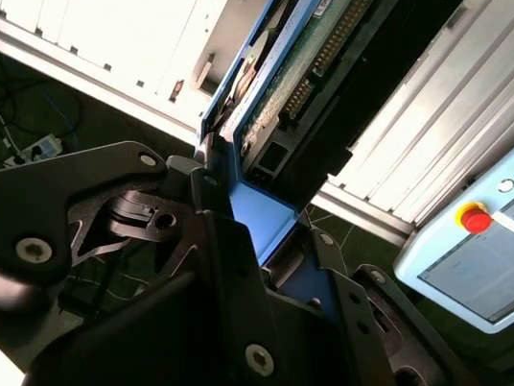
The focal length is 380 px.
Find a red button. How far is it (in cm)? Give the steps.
Pixel: (477, 220)
Edge pixels: (467, 211), (485, 229)
Span in pixels = √((485 − 467)² + (229 − 211)²) = 25 px
True span ≈ 3.0 cm
Depth = focal length × true span ÷ span in pixels = 380 × 3.0 ÷ 25 = 45.6 cm
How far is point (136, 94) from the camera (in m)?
0.441
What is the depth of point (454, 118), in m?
0.434
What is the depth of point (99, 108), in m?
1.310
